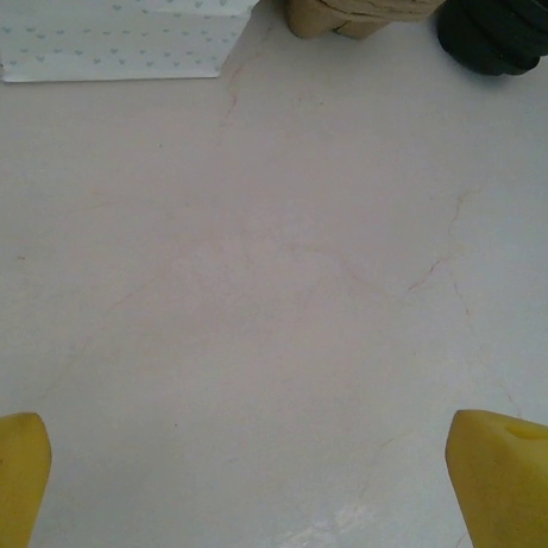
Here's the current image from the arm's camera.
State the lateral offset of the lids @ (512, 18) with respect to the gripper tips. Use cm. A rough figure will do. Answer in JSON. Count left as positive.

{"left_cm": -17}

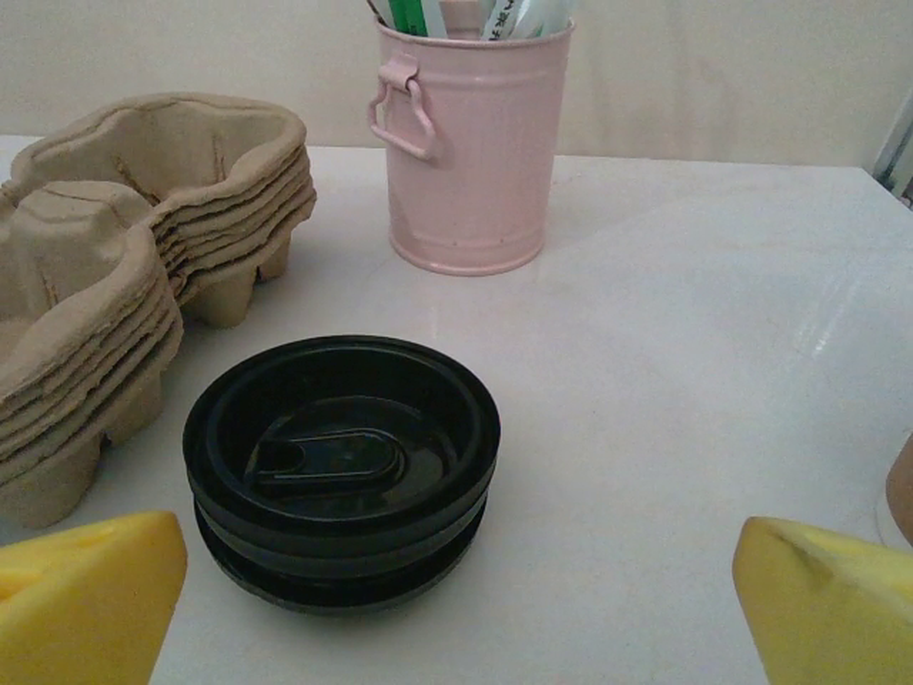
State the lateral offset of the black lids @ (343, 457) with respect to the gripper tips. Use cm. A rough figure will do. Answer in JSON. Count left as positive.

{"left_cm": 4}

